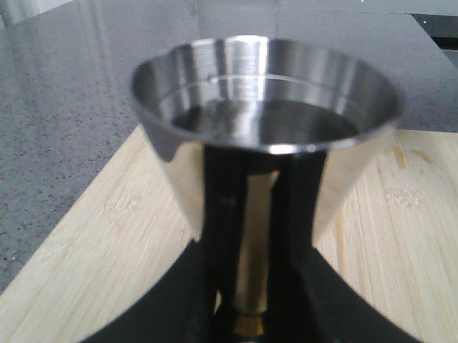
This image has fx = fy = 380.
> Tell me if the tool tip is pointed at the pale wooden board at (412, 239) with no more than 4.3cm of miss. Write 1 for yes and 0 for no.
0
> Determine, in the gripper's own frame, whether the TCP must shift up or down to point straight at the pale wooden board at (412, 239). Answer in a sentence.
For pointing at the pale wooden board at (412, 239), the required vertical shift in the gripper's own frame is down.
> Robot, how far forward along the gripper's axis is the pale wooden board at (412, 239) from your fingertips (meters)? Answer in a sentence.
The gripper's remaining advance to be level with the pale wooden board at (412, 239) is 0.070m.
